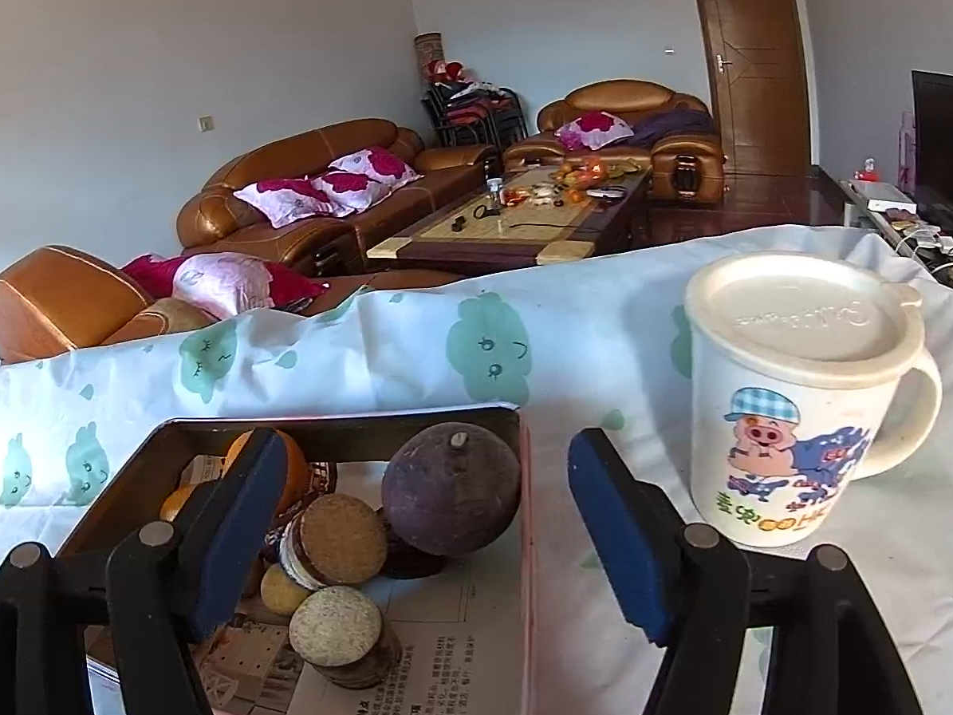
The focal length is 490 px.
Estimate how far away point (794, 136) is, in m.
3.101
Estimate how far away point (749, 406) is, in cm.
13.0
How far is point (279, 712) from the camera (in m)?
0.128
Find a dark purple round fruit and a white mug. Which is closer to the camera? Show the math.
Dark purple round fruit: at (452, 486), depth ~ 15.3 cm
White mug: at (807, 345), depth ~ 12.4 cm
Compare the depths: 12.4 < 15.3
Closer: white mug
